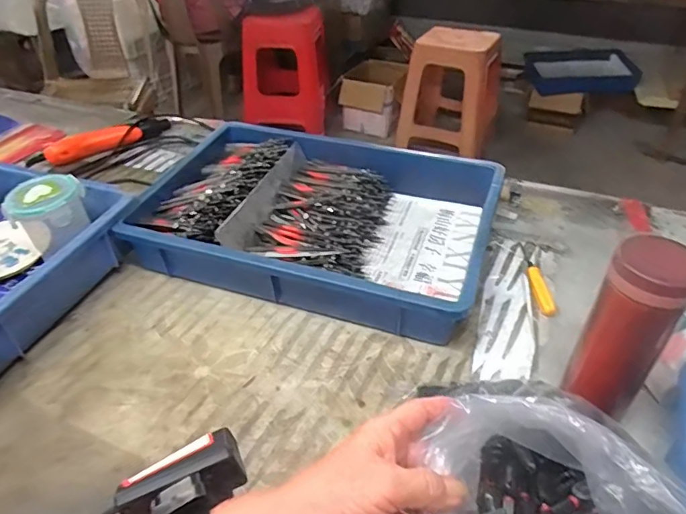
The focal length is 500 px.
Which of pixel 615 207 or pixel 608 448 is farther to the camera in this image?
pixel 615 207

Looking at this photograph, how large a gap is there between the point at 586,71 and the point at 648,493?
2256 millimetres

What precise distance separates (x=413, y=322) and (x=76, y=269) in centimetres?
36.5

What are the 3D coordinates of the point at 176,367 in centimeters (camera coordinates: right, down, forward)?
(-17.2, 11.5, 52.2)

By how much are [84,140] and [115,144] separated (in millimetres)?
52

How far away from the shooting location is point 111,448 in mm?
459

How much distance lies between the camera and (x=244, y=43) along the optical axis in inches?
73.46

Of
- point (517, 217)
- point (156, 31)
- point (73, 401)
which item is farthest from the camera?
point (156, 31)

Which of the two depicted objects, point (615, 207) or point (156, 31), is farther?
point (156, 31)

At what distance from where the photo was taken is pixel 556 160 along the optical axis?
2.22 metres

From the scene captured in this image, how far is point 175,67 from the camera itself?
221.1 centimetres

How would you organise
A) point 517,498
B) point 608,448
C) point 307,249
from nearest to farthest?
point 608,448, point 517,498, point 307,249

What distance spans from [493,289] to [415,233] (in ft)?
0.43

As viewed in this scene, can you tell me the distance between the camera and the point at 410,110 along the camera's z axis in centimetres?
197.0

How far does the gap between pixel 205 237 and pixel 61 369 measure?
0.20 m

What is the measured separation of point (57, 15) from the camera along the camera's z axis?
6.405 feet

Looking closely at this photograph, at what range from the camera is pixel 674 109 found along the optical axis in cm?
197.5

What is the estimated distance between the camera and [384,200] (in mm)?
726

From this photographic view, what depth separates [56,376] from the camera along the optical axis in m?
0.52

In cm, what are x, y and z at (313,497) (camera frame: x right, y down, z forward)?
(-1.6, 12.9, 27.0)

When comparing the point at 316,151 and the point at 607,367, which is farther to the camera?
the point at 316,151

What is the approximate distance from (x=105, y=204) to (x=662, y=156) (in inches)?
87.46

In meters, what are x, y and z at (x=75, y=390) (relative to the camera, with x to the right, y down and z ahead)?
(-0.270, 0.134, 0.508)
